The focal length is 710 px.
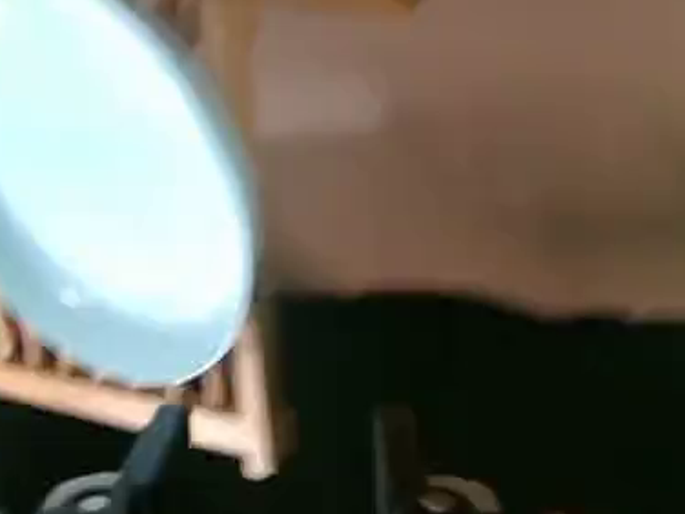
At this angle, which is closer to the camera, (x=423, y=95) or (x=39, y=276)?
(x=39, y=276)

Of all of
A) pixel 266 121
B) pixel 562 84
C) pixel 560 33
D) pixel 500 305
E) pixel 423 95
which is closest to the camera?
pixel 560 33

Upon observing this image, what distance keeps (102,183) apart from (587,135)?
341 mm

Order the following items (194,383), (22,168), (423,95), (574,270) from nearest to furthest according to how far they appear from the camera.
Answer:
(22,168) < (194,383) < (423,95) < (574,270)

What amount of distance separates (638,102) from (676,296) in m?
0.29

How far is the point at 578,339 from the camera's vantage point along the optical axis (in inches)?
29.85

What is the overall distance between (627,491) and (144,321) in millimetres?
550

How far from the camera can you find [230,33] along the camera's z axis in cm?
25.0

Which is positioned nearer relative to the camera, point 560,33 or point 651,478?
point 560,33

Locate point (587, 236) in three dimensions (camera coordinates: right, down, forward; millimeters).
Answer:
(209, -19, 609)

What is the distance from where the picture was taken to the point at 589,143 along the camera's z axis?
1.626 ft

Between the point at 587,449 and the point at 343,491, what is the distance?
0.26 metres

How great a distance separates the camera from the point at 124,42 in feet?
0.78

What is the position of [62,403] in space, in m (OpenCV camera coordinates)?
(-0.138, 0.072, 0.353)

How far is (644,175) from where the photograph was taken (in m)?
0.51

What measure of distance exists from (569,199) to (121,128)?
0.40 m

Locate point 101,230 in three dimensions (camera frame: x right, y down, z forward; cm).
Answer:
(-10.2, -1.1, 29.6)

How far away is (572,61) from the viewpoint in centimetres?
42.7

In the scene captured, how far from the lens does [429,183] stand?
59.4 cm

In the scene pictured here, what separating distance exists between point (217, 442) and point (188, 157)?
0.14 m

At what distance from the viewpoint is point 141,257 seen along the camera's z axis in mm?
294

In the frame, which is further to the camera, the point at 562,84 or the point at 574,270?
the point at 574,270

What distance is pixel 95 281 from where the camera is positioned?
31.1 cm
